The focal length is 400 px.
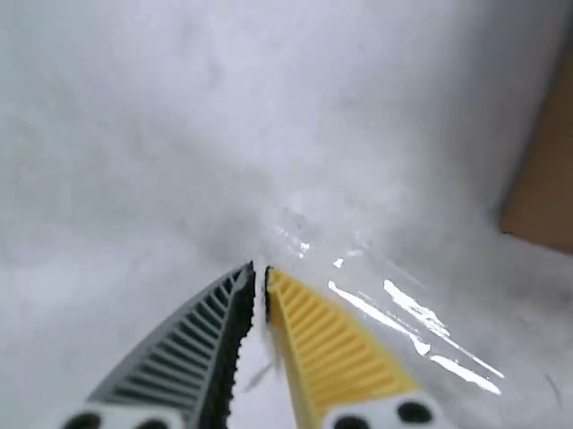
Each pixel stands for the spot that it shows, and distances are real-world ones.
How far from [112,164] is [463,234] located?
0.424ft

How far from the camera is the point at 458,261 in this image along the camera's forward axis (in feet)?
0.499

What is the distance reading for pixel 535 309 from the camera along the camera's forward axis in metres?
0.156

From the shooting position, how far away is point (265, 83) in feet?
0.459

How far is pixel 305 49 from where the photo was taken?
0.457ft

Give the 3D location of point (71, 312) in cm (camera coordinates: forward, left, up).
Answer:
(14.6, 7.8, -3.5)

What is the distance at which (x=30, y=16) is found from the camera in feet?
0.434

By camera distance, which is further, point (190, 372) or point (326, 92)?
point (326, 92)

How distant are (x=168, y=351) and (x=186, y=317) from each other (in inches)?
0.47

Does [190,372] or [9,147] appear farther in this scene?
[9,147]

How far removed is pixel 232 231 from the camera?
0.146 metres

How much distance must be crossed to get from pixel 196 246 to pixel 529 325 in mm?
131

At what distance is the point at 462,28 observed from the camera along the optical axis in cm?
14.1

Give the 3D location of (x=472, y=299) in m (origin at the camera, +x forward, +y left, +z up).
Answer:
(0.154, -0.070, -0.032)

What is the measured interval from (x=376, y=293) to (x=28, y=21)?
0.500 feet

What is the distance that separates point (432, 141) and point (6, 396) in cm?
18.2

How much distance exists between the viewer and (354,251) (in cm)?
14.9

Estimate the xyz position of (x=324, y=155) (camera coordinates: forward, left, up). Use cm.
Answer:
(14.4, -1.3, 2.2)

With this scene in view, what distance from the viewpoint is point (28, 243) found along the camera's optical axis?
142mm

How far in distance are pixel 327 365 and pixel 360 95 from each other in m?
0.093
